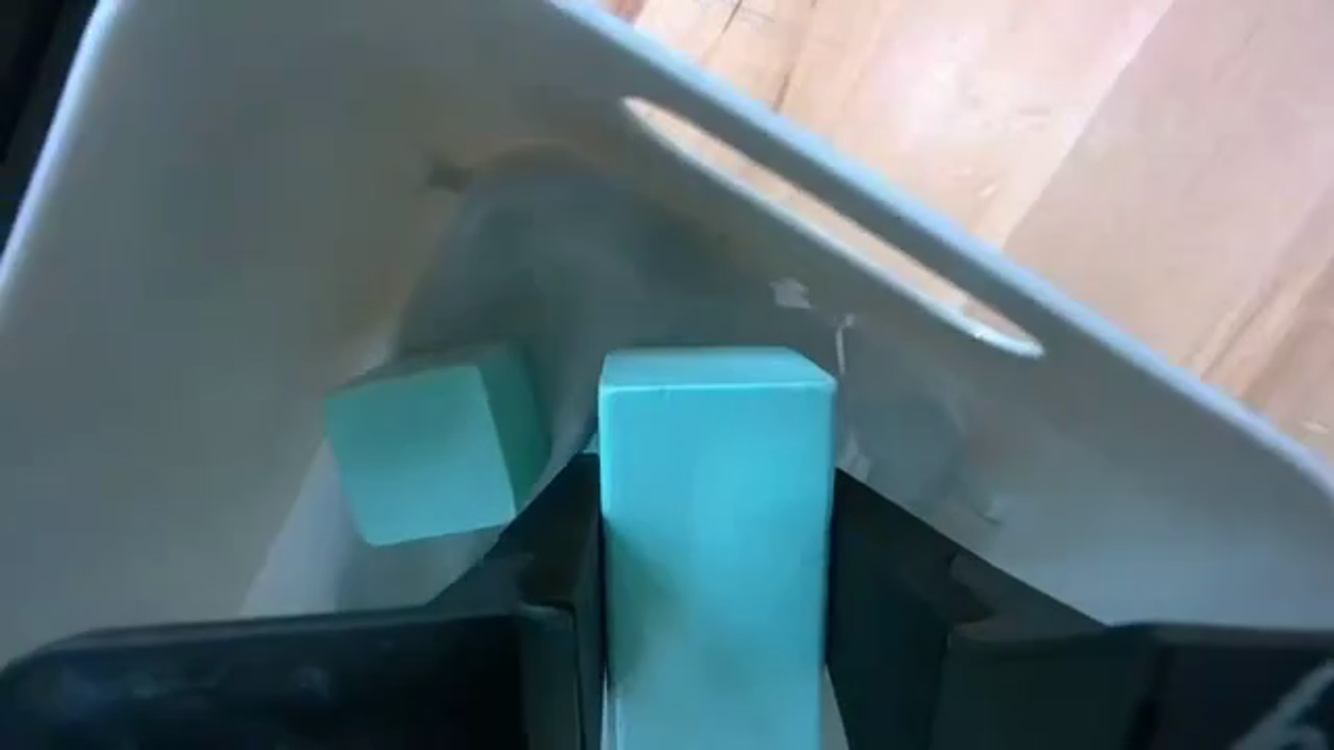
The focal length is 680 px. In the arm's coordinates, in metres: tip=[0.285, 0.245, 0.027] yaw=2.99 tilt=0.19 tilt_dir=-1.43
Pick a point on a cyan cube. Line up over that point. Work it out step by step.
Cyan cube: at (428, 442)
Going straight down, the gripper lands at: (734, 498)
Error right in the picture ≈ -0.054 m
Error up in the picture ≈ 0.007 m
Picture right, in the arm's axes = (cos(yaw), sin(yaw)) = (cos(2.99), sin(2.99)) = (-0.989, 0.151)
Picture up, in the arm's axes = (-sin(yaw), cos(yaw)) = (-0.151, -0.989)
Move = error right × picture right + error up × picture up = -0.054 × (-0.989, 0.151) + 0.007 × (-0.151, -0.989) = (0.052, -0.015) m
Target = tip + move = (0.285, 0.245) + (0.052, -0.015) = (0.337, 0.230) m
Distance to move = √(0.052² + (-0.015)²) = 0.054 m
Lined up already (within 0.02 m)? 0.054 ≥ 0.02, so no
